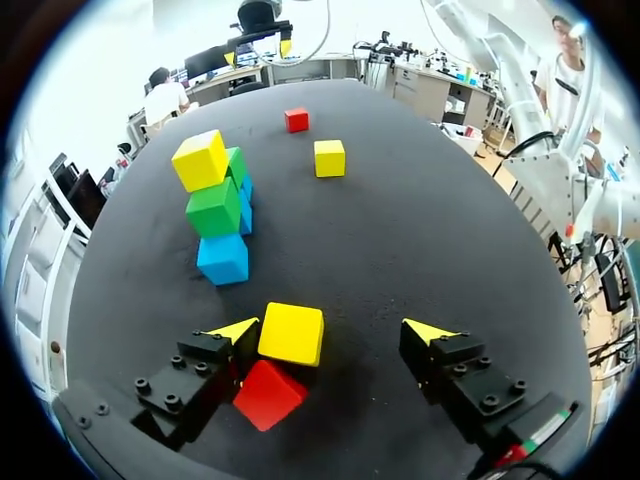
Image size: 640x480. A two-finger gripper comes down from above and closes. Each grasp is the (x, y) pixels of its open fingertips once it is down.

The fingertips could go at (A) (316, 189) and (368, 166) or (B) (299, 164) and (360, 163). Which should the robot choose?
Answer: B

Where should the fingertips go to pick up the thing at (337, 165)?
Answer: [[306, 165], [352, 164]]

